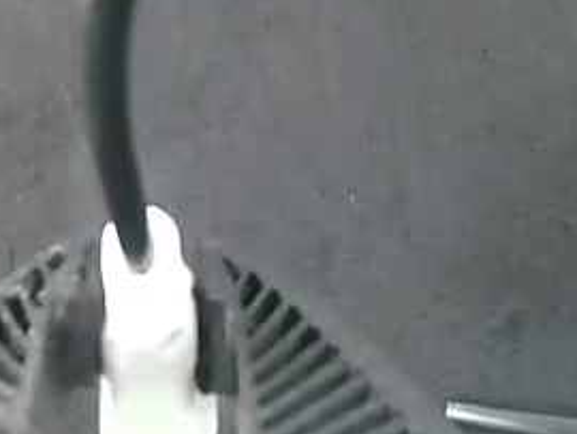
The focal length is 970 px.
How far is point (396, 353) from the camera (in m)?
0.219
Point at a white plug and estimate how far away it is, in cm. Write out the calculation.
Position in the image: (159, 417)
Endpoints: (103, 335), (197, 335)
Size in the image = 197 - 103 = 94 px
Actual size ≈ 1.2 cm
Depth = focal length * actual size / size in the image = 970 * 1.2 / 94 = 12.4 cm
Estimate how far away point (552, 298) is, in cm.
21.7
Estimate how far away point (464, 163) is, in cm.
23.1
